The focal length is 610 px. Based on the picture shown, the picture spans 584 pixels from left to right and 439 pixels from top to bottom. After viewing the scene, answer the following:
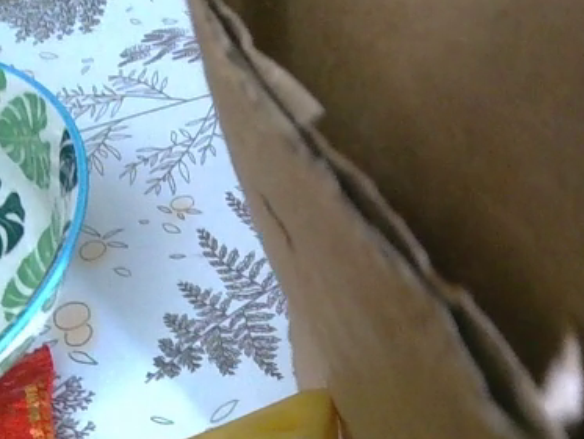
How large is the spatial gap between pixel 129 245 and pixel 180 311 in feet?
0.107

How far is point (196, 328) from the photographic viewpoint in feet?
0.661

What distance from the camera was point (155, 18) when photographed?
287 millimetres

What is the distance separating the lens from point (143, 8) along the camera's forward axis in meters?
0.291

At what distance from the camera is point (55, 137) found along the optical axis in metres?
0.182

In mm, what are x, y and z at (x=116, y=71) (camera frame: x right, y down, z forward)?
(-74, -63, 269)

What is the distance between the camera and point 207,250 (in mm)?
217

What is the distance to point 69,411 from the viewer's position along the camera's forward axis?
190 millimetres

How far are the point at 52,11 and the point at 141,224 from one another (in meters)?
0.132

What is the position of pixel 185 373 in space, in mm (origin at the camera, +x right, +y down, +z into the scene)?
(-32, 47, 194)

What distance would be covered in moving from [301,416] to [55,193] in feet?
0.436

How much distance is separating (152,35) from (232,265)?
0.415ft

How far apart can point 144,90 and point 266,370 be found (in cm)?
13.3

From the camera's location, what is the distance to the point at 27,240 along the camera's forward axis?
0.684 ft

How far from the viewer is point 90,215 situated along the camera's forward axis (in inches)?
8.97

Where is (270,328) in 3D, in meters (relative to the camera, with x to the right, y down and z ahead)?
(-0.007, 0.035, 0.200)

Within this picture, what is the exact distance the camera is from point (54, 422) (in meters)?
0.188

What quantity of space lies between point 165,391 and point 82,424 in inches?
0.96
